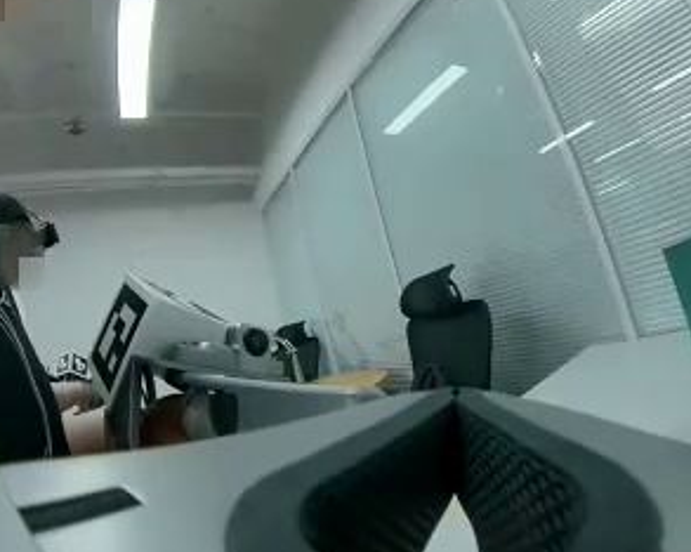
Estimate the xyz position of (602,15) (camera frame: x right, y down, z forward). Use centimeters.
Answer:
(74.5, -80.7, 71.3)

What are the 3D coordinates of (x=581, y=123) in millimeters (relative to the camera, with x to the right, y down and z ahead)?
(725, -478, 881)

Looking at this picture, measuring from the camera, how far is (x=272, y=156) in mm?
3611

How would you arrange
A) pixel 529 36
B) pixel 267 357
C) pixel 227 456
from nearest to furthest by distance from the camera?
pixel 227 456, pixel 267 357, pixel 529 36

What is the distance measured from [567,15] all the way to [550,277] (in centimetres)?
93.4

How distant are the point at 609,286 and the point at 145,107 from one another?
3.308 metres

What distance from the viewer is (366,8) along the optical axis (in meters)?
1.819

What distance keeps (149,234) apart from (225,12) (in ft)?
7.991

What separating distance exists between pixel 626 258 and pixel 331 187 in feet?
6.627

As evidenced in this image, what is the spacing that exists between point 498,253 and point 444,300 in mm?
297

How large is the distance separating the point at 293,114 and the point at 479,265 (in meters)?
2.312

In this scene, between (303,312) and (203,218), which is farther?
(203,218)

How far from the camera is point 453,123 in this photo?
4.565 feet

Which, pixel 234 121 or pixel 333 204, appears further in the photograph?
pixel 234 121

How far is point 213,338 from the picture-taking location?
0.760ft

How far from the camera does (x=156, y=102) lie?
3.649 meters

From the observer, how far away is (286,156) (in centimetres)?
323.0

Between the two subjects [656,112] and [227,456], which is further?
[656,112]

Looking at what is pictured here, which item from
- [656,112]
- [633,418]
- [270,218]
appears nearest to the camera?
[633,418]

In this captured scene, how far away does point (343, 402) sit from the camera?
0.135 metres

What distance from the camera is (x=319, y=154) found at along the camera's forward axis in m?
2.633

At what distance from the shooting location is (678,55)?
0.558 metres

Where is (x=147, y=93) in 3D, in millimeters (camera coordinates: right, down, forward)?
(-1587, -1298, 2504)
